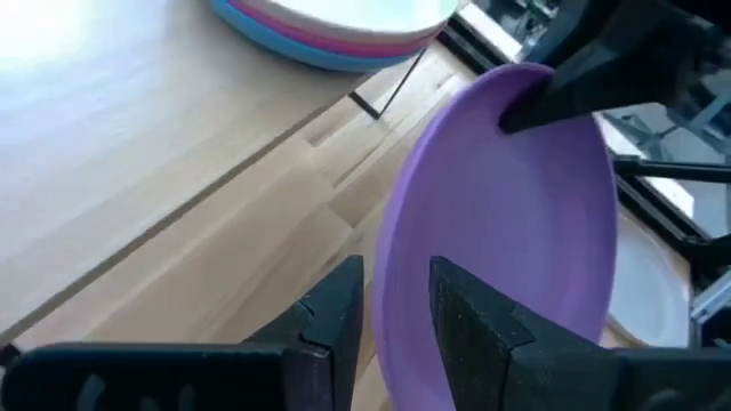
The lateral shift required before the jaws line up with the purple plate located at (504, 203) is 7 centimeters right.
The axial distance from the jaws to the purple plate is 11 centimeters.
